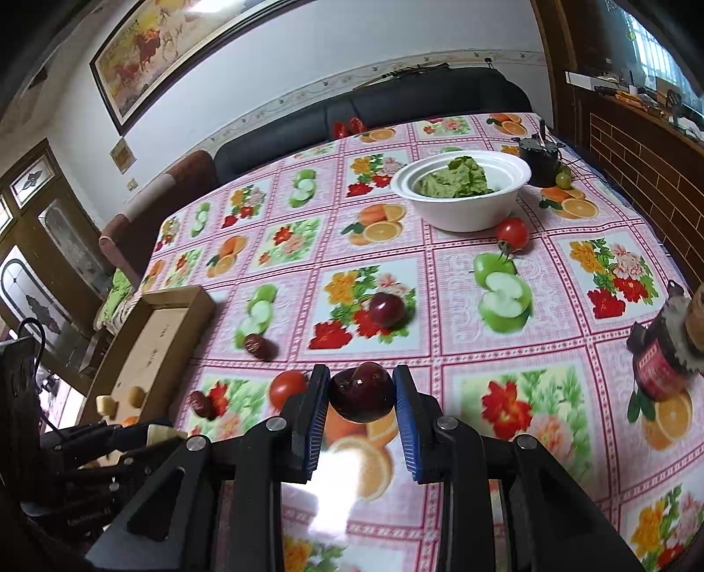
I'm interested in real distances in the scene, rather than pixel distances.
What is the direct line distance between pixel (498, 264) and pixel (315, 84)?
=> around 161.0 cm
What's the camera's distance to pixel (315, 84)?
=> around 118.2 cm
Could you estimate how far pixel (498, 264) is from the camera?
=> around 22.2 cm
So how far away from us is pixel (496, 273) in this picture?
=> around 21.8 cm
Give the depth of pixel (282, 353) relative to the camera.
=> around 23.9 cm
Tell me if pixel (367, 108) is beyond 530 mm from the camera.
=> yes
